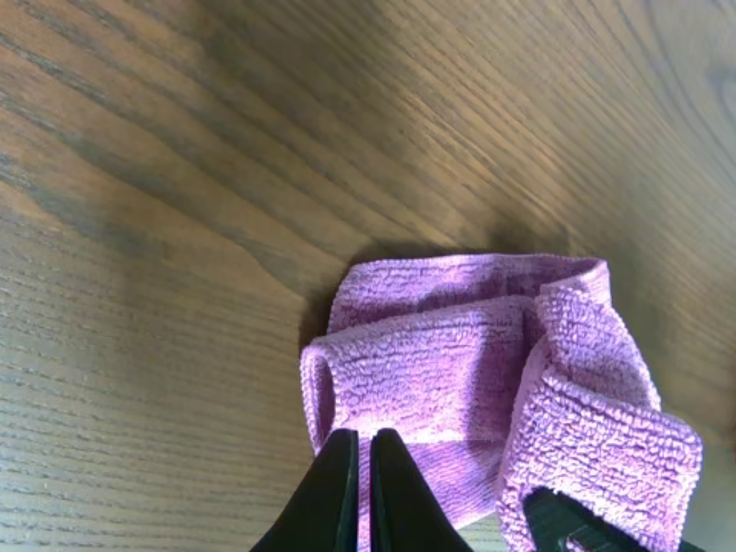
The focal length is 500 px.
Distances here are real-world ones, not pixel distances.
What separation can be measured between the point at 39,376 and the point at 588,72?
28.3 cm

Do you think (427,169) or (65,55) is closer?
(65,55)

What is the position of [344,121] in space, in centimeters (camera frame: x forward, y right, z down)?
(18.8, -0.9, -5.8)

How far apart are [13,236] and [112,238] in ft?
0.083

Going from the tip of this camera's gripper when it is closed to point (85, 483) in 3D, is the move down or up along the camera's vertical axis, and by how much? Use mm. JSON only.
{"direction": "down", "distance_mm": 31}

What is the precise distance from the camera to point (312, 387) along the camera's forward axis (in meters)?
0.172

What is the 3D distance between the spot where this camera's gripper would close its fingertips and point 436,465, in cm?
10.6

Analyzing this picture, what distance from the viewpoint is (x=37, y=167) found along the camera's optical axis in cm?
13.7

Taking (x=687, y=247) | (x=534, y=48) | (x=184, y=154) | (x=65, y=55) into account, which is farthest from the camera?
(x=687, y=247)

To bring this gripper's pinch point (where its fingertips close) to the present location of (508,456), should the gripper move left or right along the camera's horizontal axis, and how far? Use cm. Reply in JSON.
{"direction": "right", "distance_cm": 4.9}

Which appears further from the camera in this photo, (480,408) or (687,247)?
(687,247)

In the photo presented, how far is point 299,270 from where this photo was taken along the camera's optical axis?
0.185 m

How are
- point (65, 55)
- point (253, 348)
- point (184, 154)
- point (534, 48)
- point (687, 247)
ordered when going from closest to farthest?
1. point (65, 55)
2. point (184, 154)
3. point (253, 348)
4. point (534, 48)
5. point (687, 247)

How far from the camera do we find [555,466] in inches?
6.20

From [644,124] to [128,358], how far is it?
0.307m

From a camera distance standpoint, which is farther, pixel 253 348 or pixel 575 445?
pixel 253 348

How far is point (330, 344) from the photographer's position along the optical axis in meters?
0.165

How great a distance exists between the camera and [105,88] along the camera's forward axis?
0.471 feet

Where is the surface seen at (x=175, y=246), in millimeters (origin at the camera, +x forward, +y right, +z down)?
(160, -62, -10)

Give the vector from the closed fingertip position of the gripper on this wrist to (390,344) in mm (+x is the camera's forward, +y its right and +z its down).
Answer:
(72, 10, -11)

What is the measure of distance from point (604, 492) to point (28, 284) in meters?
0.181

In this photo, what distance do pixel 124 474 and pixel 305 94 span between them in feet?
0.468

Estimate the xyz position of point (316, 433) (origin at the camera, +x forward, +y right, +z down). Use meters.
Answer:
(0.178, -0.019, 0.056)

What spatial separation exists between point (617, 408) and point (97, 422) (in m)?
0.158

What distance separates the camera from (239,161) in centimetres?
16.8

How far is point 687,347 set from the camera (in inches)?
14.38

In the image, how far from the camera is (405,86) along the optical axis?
202 mm
